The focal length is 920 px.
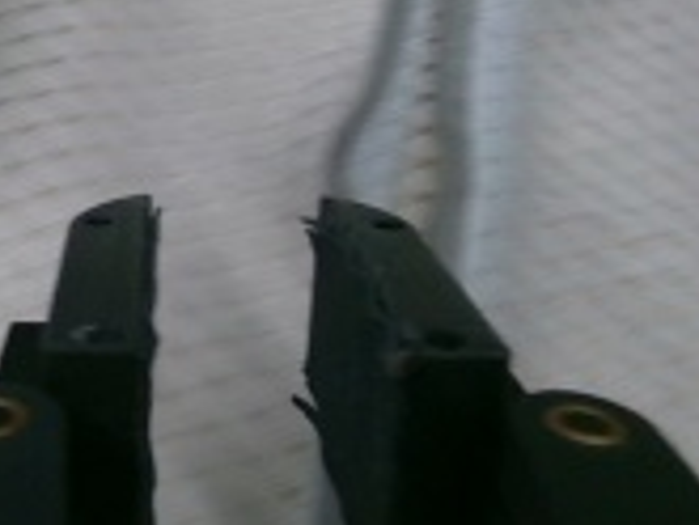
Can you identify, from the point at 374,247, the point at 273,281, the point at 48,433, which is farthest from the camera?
the point at 273,281

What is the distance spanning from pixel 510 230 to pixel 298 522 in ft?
0.201

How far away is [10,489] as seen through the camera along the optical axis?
0.060 meters

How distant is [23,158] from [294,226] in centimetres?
4.7

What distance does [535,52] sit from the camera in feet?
0.592

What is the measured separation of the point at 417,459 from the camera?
78mm

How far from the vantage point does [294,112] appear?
0.163 meters

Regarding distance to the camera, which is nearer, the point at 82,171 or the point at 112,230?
the point at 112,230

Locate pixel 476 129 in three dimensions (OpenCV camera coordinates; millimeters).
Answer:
(21, -24, 171)

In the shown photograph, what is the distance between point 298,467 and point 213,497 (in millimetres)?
13

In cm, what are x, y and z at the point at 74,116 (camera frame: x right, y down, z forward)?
(-4.7, -2.5, 15.2)

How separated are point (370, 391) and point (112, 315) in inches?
0.92

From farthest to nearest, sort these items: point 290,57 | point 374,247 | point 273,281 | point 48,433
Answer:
point 290,57 → point 273,281 → point 374,247 → point 48,433

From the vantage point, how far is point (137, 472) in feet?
0.248

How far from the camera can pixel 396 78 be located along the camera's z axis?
17.1 cm

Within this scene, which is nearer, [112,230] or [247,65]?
[112,230]

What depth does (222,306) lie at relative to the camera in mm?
142

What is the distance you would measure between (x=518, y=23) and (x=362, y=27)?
0.030m

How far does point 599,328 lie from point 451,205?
0.098ft

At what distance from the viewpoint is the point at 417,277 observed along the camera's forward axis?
8.9 centimetres

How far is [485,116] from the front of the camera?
0.172 metres

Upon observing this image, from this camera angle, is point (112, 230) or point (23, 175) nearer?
point (112, 230)

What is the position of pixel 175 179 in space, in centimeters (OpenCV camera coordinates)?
(-2.9, -1.4, 15.3)
